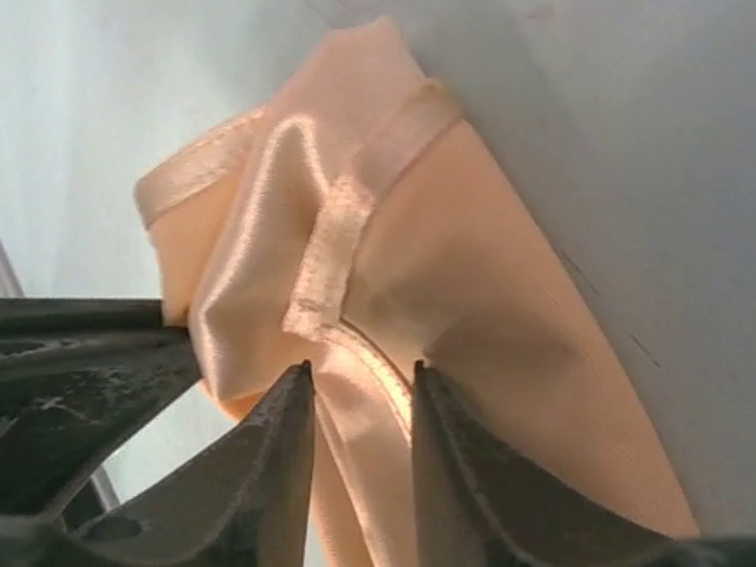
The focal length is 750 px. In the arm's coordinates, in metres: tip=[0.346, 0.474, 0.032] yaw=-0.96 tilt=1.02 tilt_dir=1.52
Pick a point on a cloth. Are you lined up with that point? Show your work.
Cloth: at (356, 254)
Where the gripper would land, going straight down: (363, 377)
Error right in the picture ≈ 0.005 m
Error up in the picture ≈ 0.027 m
Picture right, in the arm's axes = (cos(yaw), sin(yaw)) = (cos(-0.96), sin(-0.96)) = (0.574, -0.819)
Picture up, in the arm's axes = (-sin(yaw), cos(yaw)) = (0.819, 0.574)
Move = error right × picture right + error up × picture up = 0.005 × (0.574, -0.819) + 0.027 × (0.819, 0.574) = (0.025, 0.011) m
Target = tip + move = (0.346, 0.474) + (0.025, 0.011) = (0.371, 0.485) m
Length of the move = √(0.025² + 0.011²) = 0.027 m
Lined up (within 0.02 m)? 0.027 ≥ 0.02, so no
